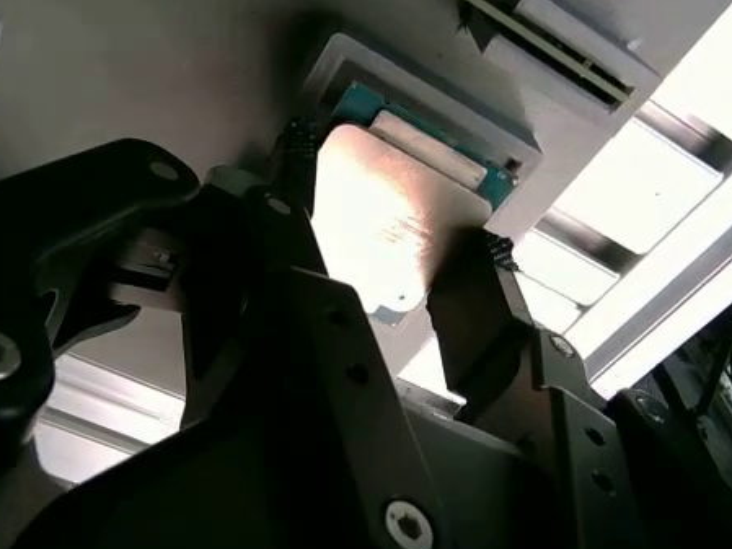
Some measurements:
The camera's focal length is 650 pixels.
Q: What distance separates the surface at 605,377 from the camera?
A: 22.4 cm
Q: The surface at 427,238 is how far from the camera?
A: 15.0 cm
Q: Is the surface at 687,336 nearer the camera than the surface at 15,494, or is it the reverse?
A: the surface at 15,494
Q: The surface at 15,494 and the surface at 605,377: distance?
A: 20.0 cm
